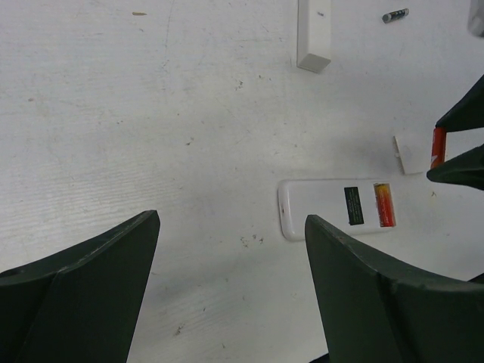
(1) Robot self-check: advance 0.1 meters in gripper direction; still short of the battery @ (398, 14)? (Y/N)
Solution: Y
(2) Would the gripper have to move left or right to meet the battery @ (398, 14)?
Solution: right
